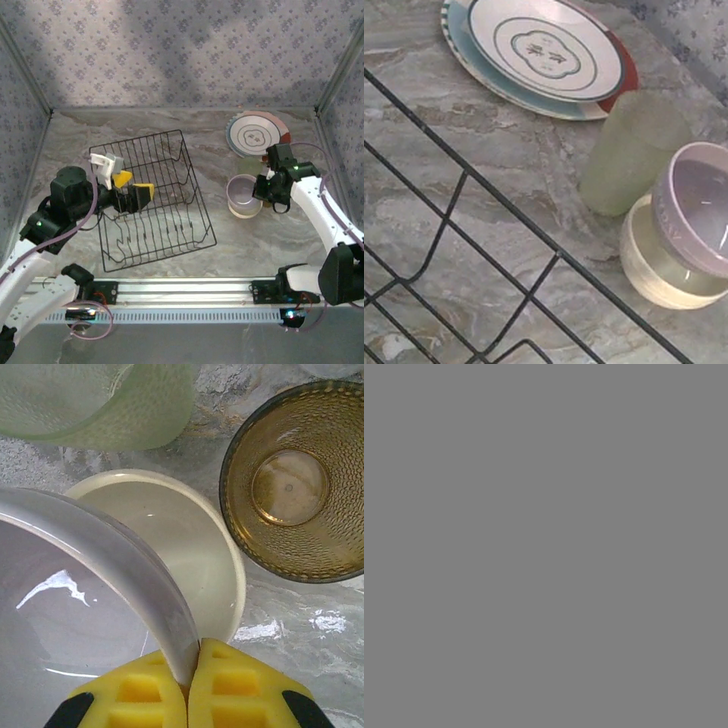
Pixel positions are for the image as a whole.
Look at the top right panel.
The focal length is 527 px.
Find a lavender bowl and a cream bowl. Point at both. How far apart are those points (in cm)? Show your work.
Lavender bowl: at (719, 228), depth ≈ 45.7 cm
Cream bowl: at (672, 273), depth ≈ 44.5 cm
Gap in the image plane ≈ 5.7 cm
Depth gap = 45.7 - 44.5 = 1.2 cm
Straight-line distance = sqrt(gap in the image plane^2 + depth gap^2) = sqrt(5.7^2 + 1.2^2) = 5.8 cm
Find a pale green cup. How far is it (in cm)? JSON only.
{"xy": [632, 151], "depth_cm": 47.8}
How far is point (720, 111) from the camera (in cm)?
78.4
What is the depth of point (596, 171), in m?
0.519
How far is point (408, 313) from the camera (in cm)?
39.2
